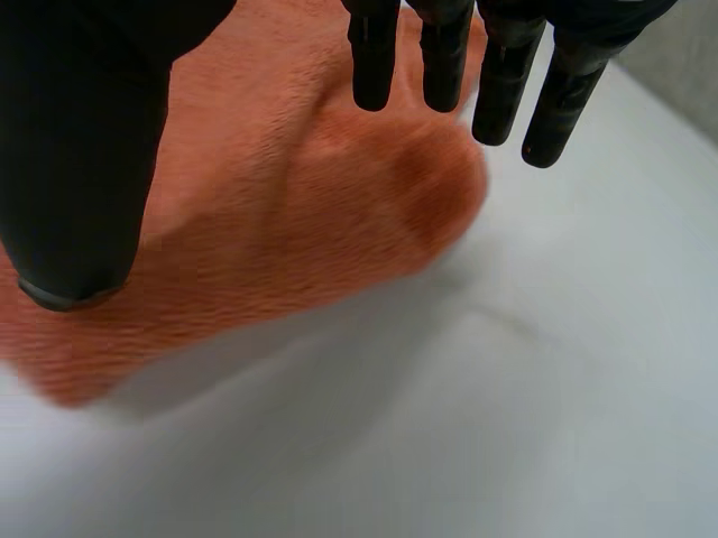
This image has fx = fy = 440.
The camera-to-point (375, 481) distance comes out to 6.1 inches.
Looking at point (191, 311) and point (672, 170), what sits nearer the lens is point (191, 311).
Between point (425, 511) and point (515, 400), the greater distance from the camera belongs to point (515, 400).
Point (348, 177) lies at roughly 9.7 inches from the camera.
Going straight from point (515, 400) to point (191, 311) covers 5.8 inches.
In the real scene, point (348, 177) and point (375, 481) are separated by 6.1 inches, point to point.
